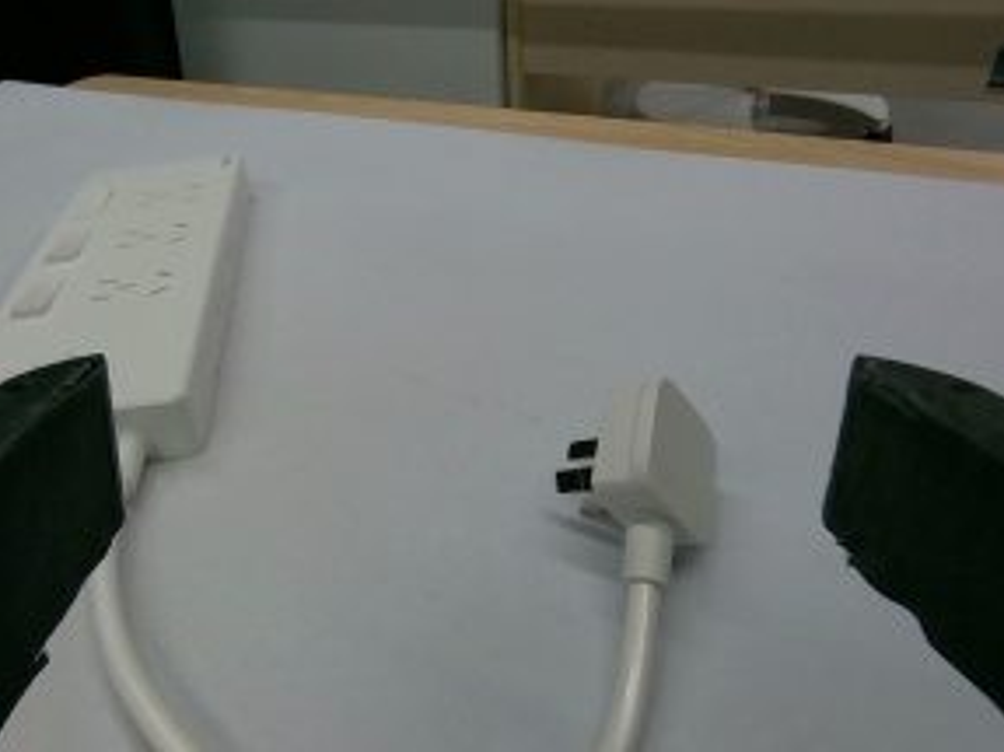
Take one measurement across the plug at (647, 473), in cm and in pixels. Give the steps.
Physical span ≈ 3.7 cm
Opposite edges: (625, 526), (680, 398)
Apparent span = √((680 - 625)² + (526 - 398)²) = 139 px
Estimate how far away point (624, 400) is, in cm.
20.1
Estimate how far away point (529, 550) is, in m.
0.21
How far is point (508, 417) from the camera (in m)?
0.25
